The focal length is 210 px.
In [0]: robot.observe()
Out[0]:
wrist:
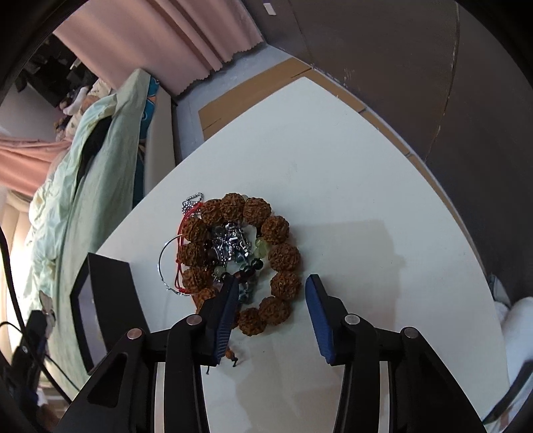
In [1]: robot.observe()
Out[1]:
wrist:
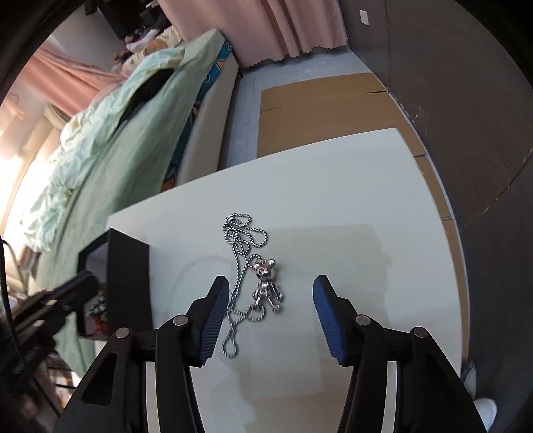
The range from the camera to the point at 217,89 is 0.76 meters.
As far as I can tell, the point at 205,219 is 0.20 meters from the camera.
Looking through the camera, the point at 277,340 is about 0.13 meters away.
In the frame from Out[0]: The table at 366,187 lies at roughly 0.12 meters from the camera.
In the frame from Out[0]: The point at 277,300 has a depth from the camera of 0.12 meters.
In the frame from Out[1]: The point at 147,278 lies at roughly 0.20 meters from the camera.
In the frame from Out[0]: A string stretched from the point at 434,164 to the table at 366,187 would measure 0.56 meters.
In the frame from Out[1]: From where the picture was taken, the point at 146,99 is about 0.50 meters away.
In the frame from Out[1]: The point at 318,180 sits 0.17 meters from the camera.
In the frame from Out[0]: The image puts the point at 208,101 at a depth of 1.05 meters.
